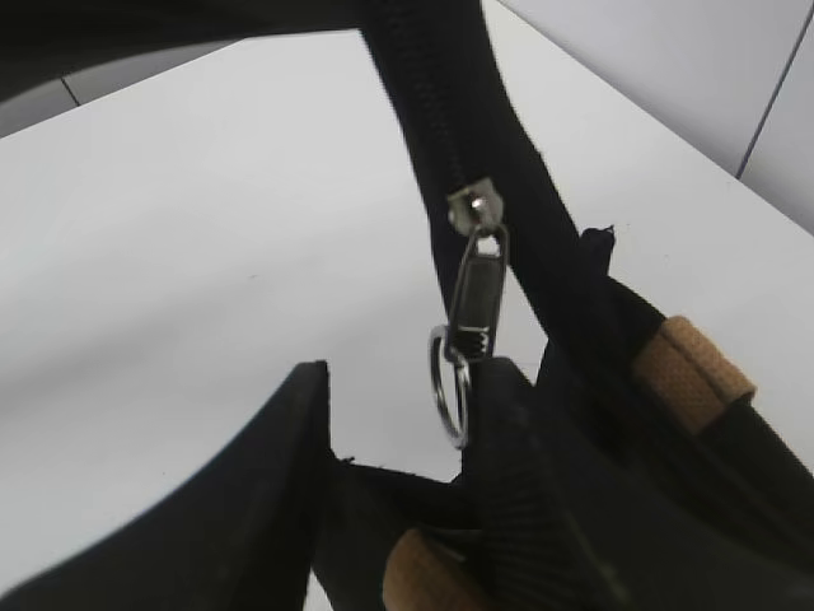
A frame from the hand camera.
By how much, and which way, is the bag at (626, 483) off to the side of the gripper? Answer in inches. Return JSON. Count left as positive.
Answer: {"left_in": -1.1}
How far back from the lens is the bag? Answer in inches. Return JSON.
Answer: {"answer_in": 3.1}
